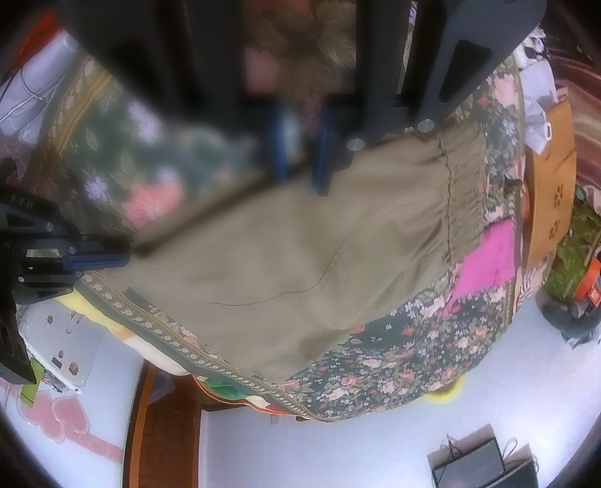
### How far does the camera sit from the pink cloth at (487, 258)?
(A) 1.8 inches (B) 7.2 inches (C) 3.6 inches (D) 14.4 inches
D

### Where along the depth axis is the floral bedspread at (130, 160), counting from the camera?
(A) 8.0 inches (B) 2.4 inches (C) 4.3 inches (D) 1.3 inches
C

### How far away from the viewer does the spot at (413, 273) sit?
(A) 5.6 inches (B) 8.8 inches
B

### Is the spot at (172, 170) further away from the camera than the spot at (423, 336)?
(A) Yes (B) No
B

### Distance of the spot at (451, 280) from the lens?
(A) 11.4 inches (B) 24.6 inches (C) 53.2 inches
A

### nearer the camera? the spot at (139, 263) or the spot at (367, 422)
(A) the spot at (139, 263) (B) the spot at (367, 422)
A

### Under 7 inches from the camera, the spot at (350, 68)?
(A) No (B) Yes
B

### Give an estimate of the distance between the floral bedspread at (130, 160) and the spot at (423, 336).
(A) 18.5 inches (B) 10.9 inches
A

